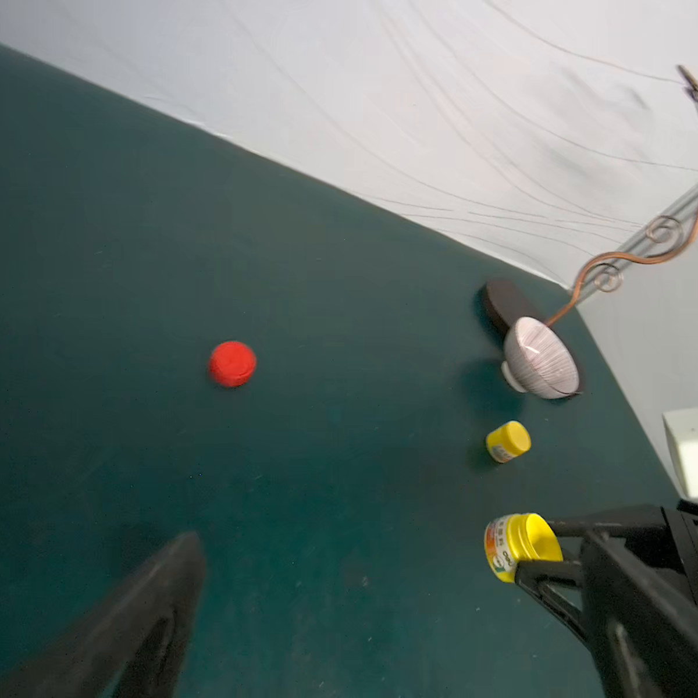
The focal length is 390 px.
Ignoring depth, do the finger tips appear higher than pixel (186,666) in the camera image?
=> yes
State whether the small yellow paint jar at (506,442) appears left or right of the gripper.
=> right
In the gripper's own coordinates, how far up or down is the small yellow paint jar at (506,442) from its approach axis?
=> 19.4 cm down
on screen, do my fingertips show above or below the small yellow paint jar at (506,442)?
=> below
